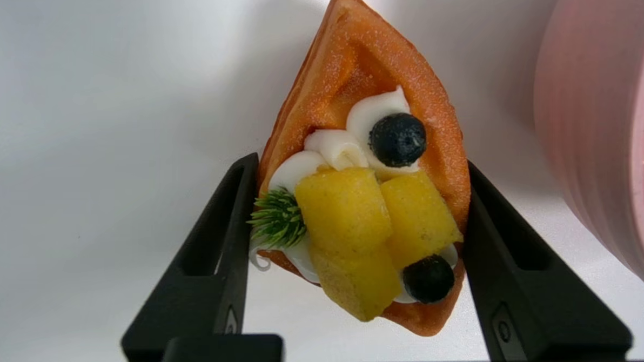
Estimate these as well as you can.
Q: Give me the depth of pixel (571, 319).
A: 69 mm.
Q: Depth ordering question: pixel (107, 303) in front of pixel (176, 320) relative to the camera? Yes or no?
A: no
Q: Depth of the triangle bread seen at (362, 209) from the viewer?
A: Roughly 83 mm from the viewpoint.
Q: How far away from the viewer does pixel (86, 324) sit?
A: It's about 152 mm away.
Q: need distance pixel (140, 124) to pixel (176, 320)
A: I get 89 mm.
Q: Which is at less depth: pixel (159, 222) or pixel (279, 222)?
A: Pretty sure it's pixel (279, 222).
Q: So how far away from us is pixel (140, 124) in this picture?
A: Roughly 132 mm.
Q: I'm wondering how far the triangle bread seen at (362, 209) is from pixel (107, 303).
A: Estimated: 131 mm.
